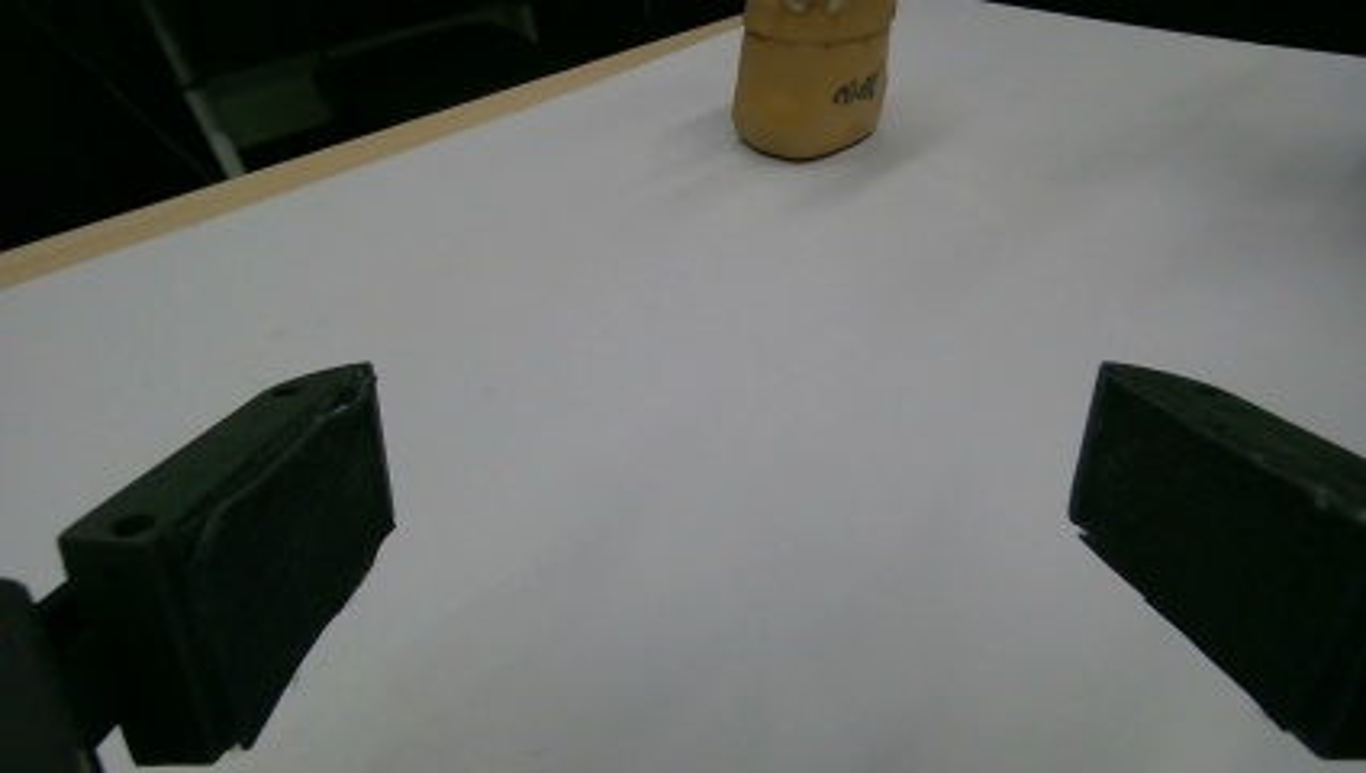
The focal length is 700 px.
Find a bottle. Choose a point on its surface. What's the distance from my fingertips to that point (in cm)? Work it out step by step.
Where the fingertips would meet: pixel (745, 399), depth ~ 11.2 cm
Bottle: pixel (813, 53), depth ~ 33.7 cm
Forward = object depth - fingertip depth = 33.7 - 11.2 = 22.5 cm
Right of the fingertips ~ 5.3 cm
Down from the fingertips ~ -16.4 cm
Straight-line distance = sqrt(forward**2 + right**2 + down**2) = sqrt(22.5**2 + 5.3**2 + (-16.4)**2) = 28.3 cm
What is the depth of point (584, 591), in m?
0.184
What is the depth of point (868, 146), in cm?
38.4
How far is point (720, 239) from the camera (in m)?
0.318
